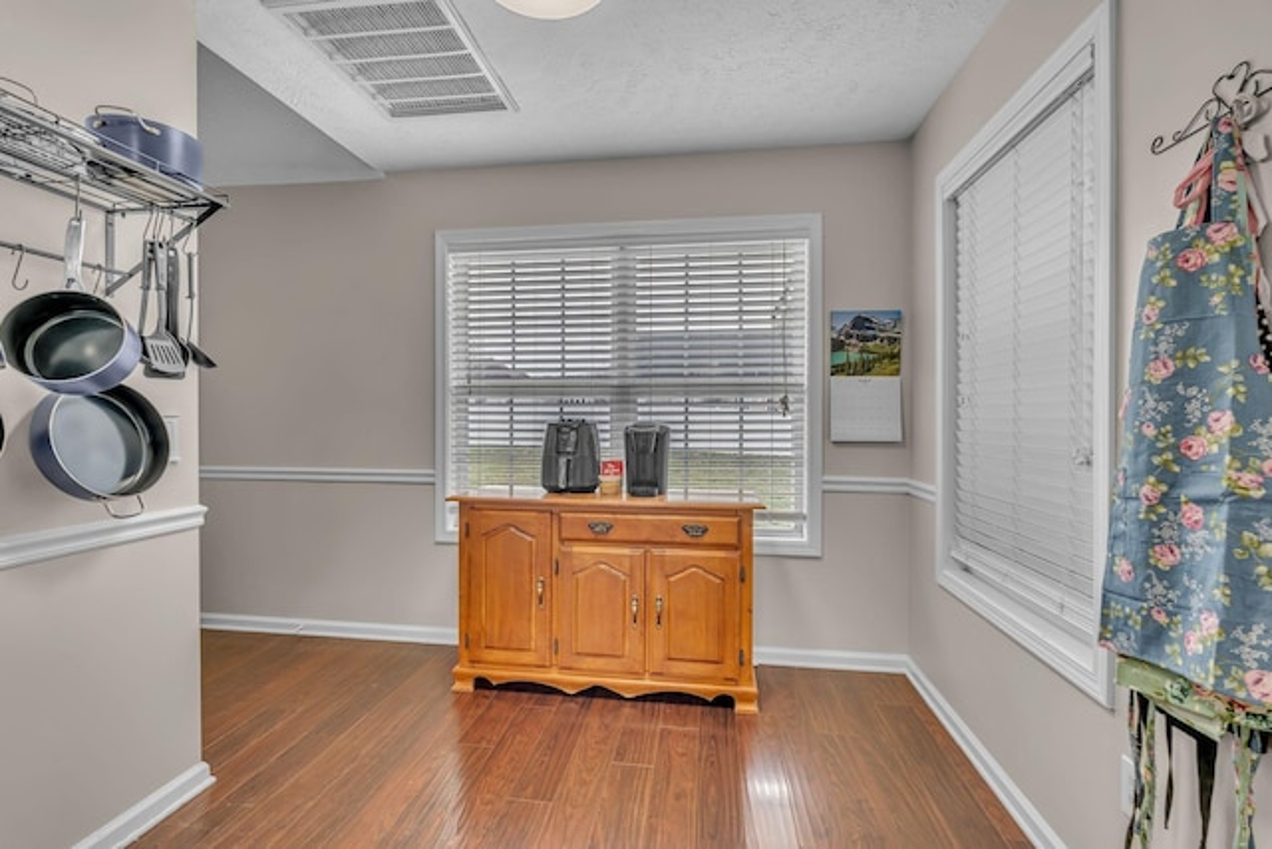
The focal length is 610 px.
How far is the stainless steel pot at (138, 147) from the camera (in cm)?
158.2
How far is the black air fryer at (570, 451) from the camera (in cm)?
290.0
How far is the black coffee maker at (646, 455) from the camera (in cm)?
284.4
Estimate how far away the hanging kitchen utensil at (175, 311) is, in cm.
170.6
